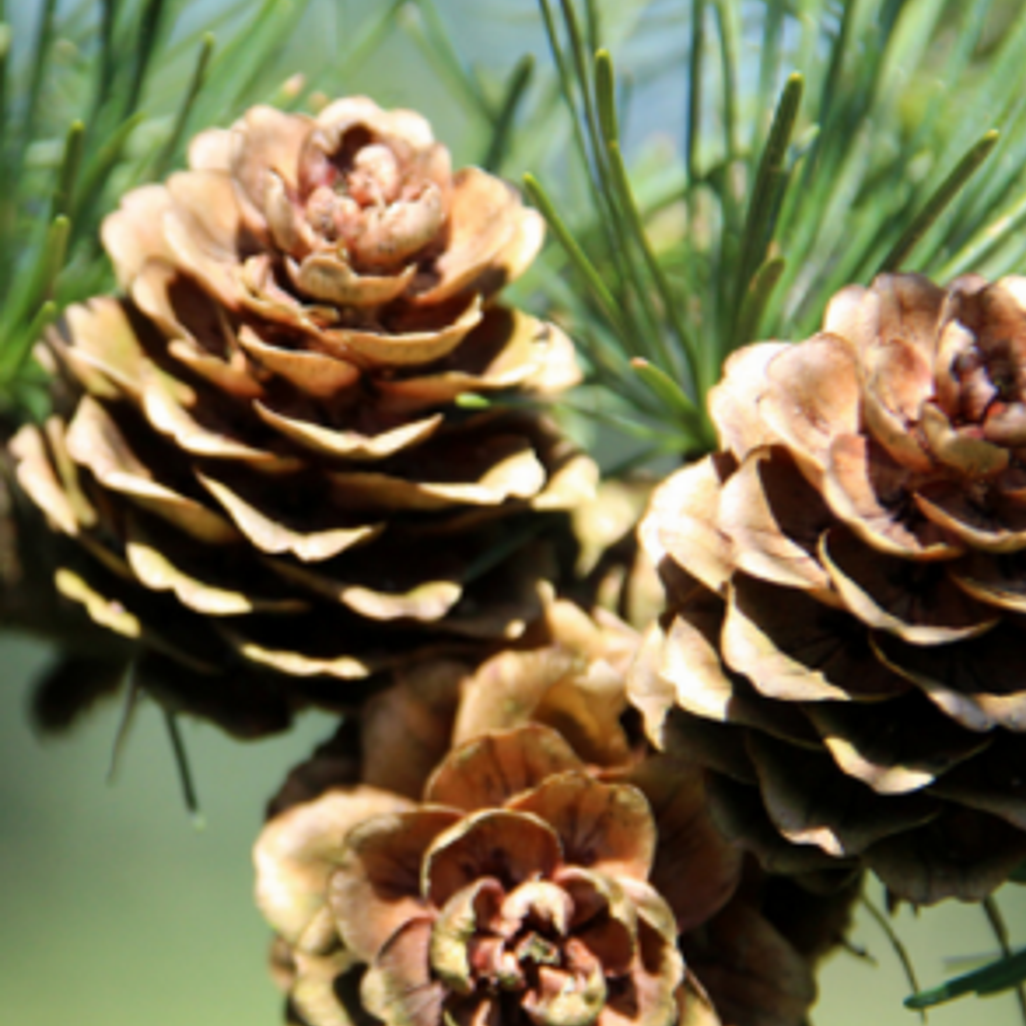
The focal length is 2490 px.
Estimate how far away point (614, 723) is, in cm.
12.0
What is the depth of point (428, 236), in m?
0.122
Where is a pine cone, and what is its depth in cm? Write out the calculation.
Pixel: (936, 593)
Endpoints: (873, 866), (1013, 278)
Apparent size = sqrt((1013 - 873)^2 + (866 - 278)^2) = 604 px
Physical size: about 2.7 cm
Distance = focal length * physical size / apparent size = 2490 * 2.7 / 604 = 11.1 cm
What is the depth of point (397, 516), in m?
0.123
